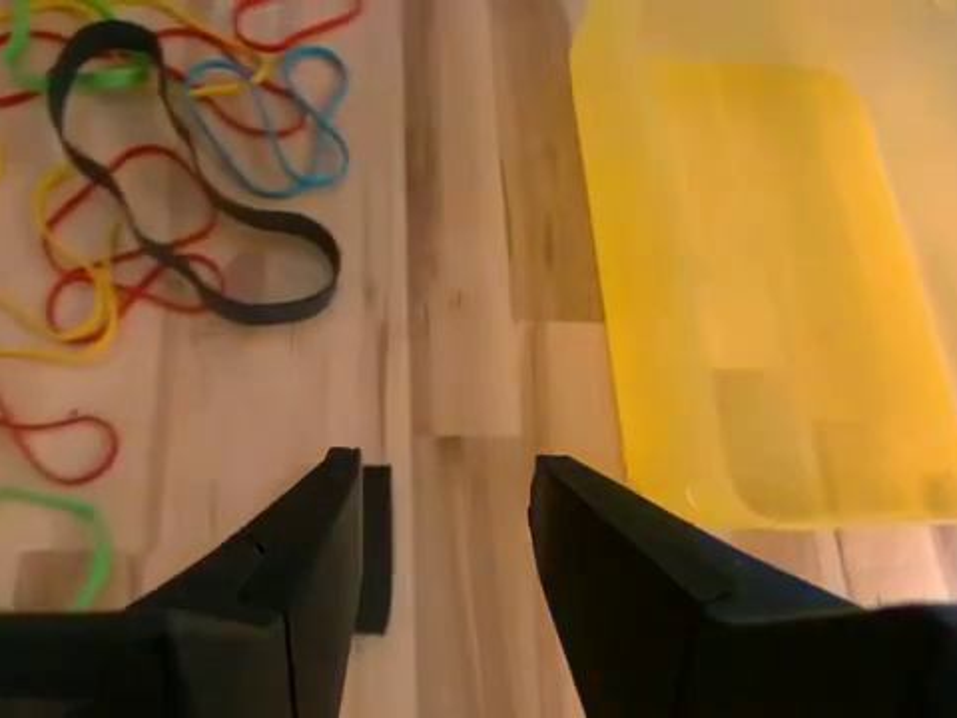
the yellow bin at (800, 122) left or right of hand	Right.
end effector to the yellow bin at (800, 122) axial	10.1 inches.
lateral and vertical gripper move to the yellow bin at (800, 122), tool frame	Right by 7.9 inches; up by 2.2 inches.
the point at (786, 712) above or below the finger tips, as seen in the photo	Below.
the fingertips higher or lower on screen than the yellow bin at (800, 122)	Lower.
